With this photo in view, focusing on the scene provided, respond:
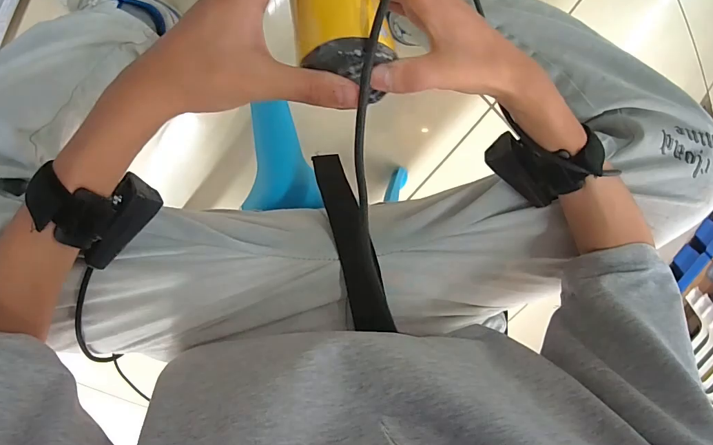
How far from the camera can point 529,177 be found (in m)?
0.334

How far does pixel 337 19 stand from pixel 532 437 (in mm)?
253

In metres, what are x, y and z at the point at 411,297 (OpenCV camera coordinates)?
(0.052, 0.070, 0.393)

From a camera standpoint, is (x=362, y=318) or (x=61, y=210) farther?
(x=362, y=318)

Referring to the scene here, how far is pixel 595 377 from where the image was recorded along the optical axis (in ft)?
0.825

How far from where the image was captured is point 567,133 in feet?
0.900

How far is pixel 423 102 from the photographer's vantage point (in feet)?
2.348

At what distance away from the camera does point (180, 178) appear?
2.305 ft

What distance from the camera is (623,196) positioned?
296mm

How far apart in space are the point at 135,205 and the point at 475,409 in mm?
248

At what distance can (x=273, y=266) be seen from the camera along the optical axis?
0.344 m

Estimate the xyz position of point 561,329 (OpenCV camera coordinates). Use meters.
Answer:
(0.173, 0.089, 0.319)

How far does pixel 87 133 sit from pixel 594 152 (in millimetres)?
342

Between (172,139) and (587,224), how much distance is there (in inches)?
25.58

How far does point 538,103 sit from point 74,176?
29.4 centimetres

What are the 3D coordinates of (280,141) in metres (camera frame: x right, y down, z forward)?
(-0.093, -0.102, 0.516)

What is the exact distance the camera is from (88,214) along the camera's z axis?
211 millimetres

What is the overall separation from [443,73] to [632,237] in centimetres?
22.4

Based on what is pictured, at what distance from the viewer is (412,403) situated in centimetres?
23.4
